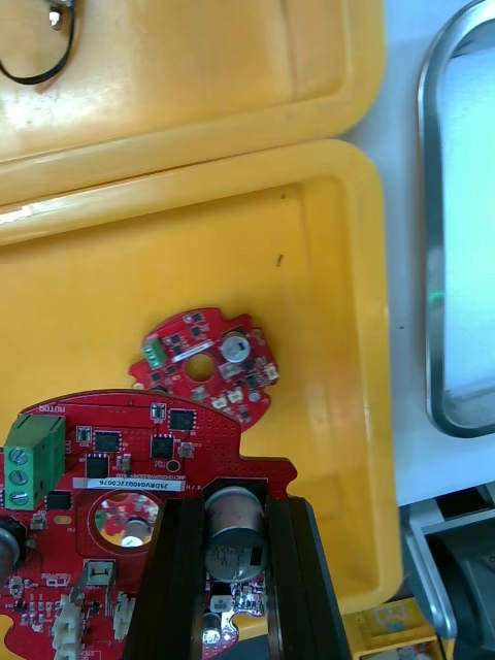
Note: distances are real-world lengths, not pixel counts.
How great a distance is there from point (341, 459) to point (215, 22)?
11.20 inches

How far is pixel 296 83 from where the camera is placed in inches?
8.42

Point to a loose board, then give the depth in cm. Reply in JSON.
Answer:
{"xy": [206, 361], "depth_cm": 26.4}

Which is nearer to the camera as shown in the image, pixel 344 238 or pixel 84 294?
pixel 344 238

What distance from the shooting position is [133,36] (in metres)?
0.200

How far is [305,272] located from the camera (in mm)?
254

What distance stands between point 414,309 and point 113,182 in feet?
0.685

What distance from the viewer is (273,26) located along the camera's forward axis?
0.676ft

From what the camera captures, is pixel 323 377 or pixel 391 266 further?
pixel 323 377

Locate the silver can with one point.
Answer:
(230, 547)

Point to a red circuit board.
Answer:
(114, 453)

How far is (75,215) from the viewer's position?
0.167 meters

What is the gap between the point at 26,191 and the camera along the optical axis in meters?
0.162

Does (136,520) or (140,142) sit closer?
(140,142)

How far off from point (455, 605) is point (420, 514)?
11.7 centimetres

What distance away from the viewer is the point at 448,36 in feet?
0.628

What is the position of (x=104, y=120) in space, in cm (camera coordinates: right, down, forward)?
(-7.0, -10.5, 21.2)

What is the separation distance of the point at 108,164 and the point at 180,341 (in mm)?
123

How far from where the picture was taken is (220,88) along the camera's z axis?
0.213 meters

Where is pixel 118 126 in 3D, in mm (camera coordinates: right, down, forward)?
(-64, -103, 214)
